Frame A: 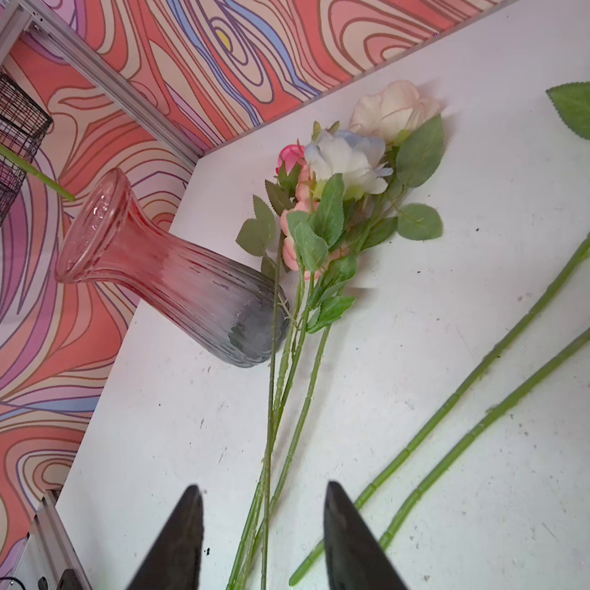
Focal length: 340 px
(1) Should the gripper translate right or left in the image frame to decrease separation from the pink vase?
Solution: left
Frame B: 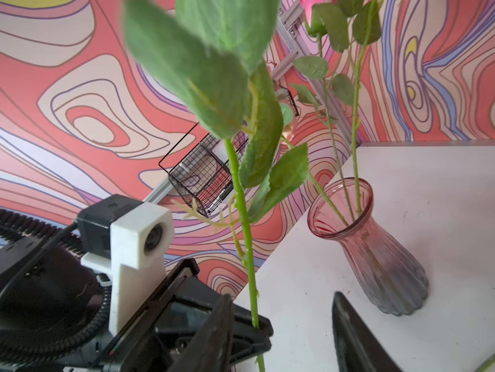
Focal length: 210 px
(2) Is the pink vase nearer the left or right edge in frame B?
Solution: right
